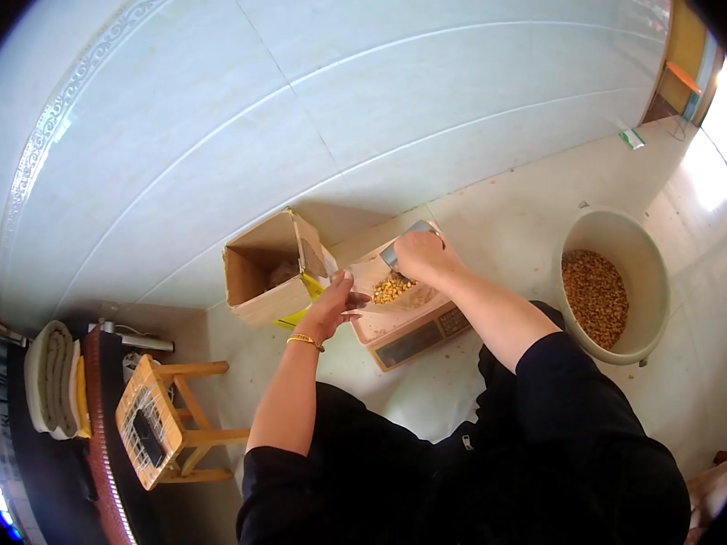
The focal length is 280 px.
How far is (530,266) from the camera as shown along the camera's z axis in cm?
74.9

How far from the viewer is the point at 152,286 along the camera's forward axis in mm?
858

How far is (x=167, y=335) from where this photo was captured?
42.72 inches

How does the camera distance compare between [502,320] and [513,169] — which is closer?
[502,320]

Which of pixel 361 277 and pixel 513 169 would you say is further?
pixel 513 169

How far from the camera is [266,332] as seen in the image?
0.890 m

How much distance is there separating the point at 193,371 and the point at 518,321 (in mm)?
945

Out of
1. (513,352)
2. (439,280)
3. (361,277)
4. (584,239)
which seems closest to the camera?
(513,352)

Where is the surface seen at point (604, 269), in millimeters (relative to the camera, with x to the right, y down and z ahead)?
(646, -14, 547)

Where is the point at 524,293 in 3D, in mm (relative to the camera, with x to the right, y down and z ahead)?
(466, 58, 716)

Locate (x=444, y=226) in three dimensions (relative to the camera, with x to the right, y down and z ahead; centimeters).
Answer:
(26.7, -15.3, 89.8)

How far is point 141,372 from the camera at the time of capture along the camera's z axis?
57.5 cm

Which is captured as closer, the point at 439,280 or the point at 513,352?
the point at 513,352

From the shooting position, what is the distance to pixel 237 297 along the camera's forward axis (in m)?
0.711

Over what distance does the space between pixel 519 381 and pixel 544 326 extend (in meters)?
0.069

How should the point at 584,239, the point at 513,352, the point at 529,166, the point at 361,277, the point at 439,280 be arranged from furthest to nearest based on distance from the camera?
the point at 529,166 > the point at 361,277 > the point at 584,239 > the point at 439,280 > the point at 513,352

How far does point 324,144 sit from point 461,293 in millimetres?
468

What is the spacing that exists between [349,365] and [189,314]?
0.768 m

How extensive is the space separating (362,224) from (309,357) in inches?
25.71

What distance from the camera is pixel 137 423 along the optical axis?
1.717ft

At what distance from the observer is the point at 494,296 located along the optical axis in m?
0.308

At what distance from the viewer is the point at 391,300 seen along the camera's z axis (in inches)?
26.72

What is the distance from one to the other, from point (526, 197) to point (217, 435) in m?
1.200
